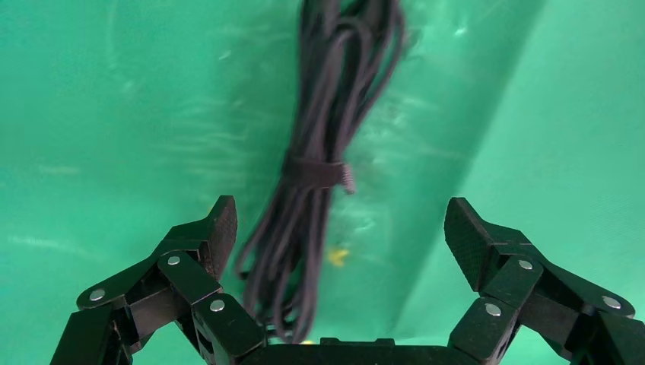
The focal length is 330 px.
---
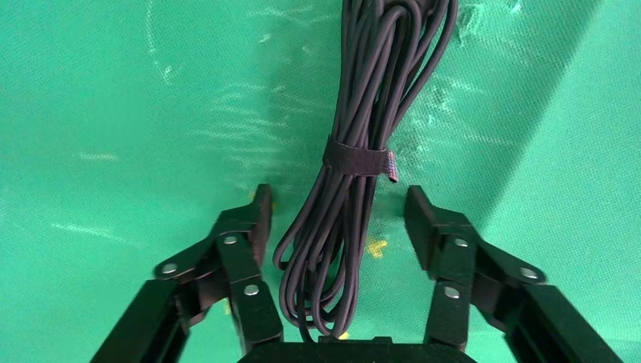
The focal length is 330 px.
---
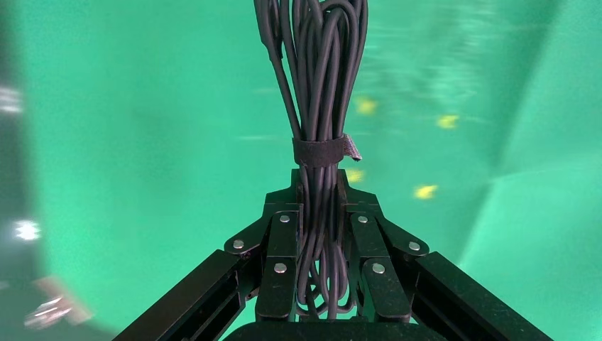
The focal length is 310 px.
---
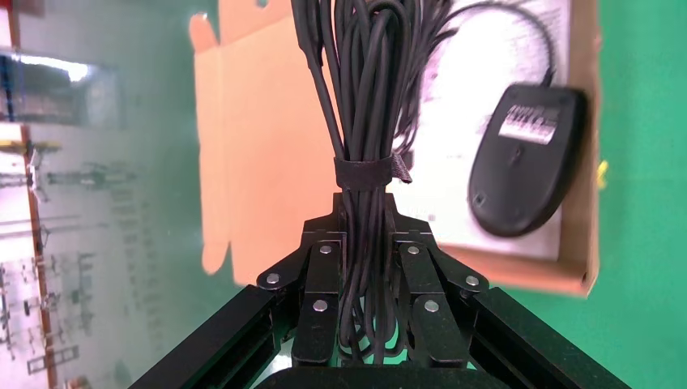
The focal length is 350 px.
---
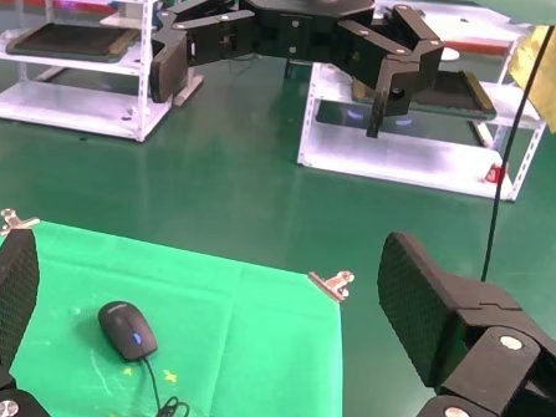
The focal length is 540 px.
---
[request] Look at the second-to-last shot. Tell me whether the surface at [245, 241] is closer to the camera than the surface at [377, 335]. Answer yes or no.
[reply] No.
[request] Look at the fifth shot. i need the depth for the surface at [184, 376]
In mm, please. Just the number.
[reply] 680
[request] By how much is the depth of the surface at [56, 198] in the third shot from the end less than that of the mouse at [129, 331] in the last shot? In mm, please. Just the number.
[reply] 333
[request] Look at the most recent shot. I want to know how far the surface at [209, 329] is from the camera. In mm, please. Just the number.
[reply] 754
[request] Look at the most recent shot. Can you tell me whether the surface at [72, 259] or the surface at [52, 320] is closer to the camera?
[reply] surface at [52, 320]
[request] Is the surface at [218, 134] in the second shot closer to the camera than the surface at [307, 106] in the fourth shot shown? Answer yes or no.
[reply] Yes.
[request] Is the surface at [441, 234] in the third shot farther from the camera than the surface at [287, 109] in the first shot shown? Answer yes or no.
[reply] Yes.
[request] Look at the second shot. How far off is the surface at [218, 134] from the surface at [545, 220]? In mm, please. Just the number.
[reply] 169
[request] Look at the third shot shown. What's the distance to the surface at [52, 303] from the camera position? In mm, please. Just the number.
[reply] 420
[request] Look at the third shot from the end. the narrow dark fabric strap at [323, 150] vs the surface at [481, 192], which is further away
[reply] surface at [481, 192]
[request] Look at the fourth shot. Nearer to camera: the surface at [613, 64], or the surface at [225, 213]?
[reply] surface at [613, 64]
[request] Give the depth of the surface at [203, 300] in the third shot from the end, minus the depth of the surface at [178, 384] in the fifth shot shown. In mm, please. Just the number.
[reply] -581
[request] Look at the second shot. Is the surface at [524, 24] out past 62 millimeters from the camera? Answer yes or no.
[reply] Yes.
